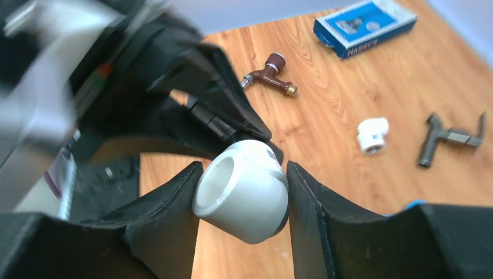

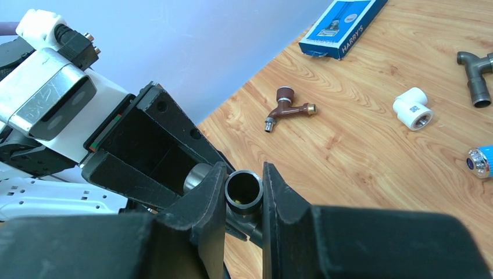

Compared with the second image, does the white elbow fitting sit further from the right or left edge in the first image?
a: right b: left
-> a
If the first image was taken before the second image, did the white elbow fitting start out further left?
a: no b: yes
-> b
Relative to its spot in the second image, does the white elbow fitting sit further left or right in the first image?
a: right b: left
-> b
